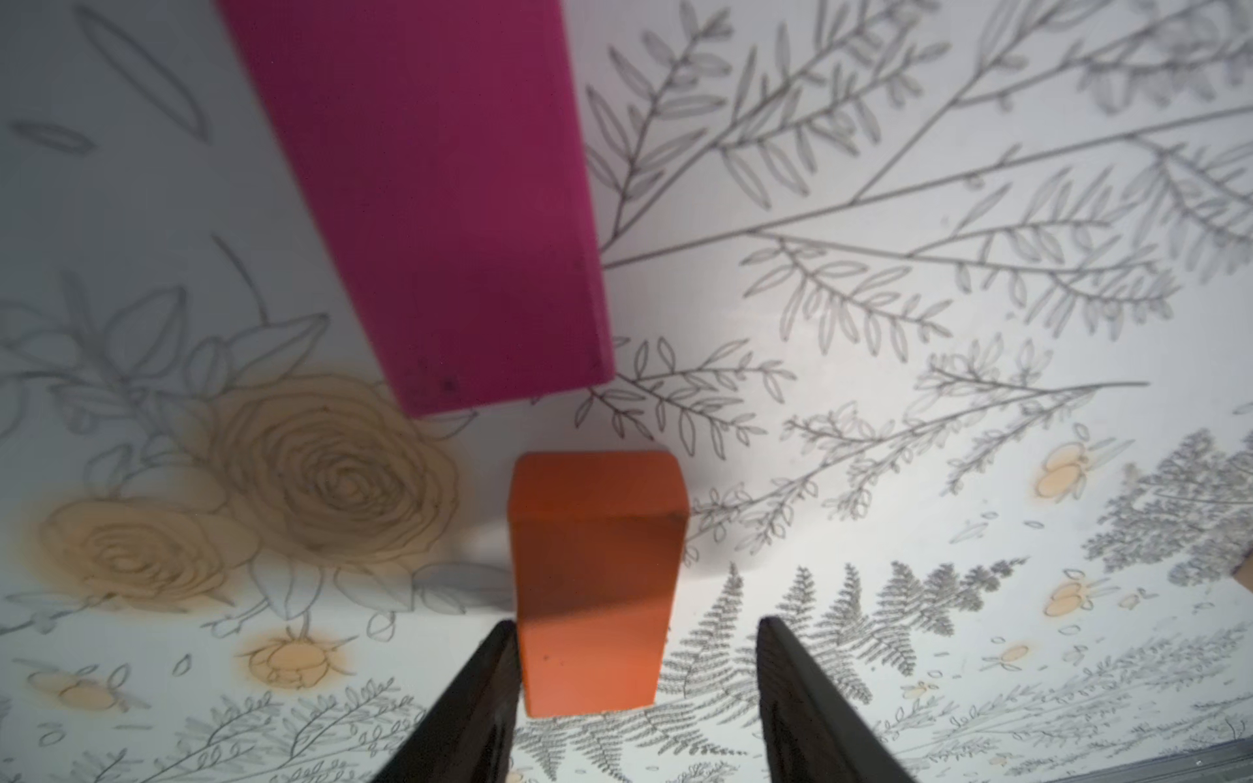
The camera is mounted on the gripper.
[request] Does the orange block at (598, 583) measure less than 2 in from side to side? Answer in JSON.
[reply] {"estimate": true}
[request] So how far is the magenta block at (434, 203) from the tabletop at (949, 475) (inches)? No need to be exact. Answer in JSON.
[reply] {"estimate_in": 4}
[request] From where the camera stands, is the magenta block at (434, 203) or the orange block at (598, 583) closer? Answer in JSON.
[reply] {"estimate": "magenta block"}
